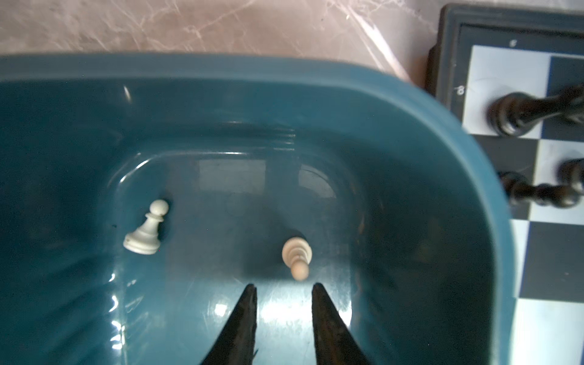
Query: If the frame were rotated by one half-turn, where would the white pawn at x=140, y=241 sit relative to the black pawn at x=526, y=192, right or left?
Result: Right
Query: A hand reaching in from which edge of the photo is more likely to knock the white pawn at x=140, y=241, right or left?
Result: Left
